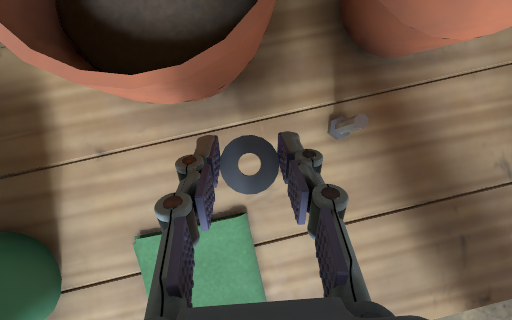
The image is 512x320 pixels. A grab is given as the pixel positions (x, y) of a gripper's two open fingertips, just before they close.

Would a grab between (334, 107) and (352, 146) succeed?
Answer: Yes

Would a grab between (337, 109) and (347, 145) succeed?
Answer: Yes

